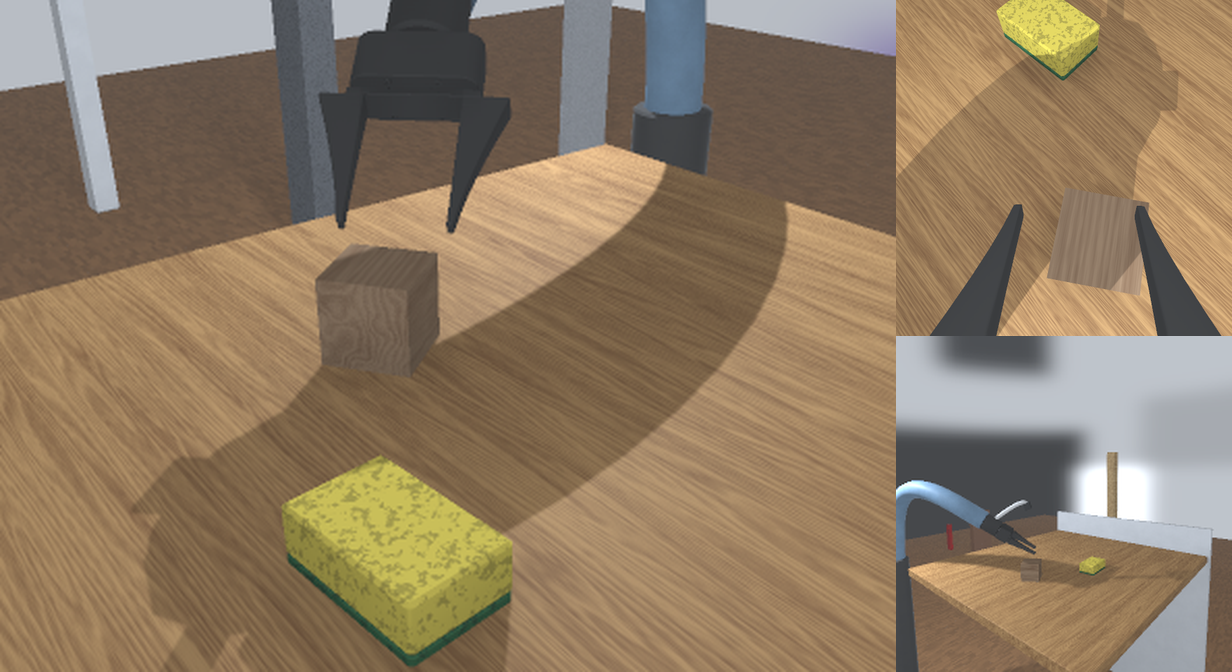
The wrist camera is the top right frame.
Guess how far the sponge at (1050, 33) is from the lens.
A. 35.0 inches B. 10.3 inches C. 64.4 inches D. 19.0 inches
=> B
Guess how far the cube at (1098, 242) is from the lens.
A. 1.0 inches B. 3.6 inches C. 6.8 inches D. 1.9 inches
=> C
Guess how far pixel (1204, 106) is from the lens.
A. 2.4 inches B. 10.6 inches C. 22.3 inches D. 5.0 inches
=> B
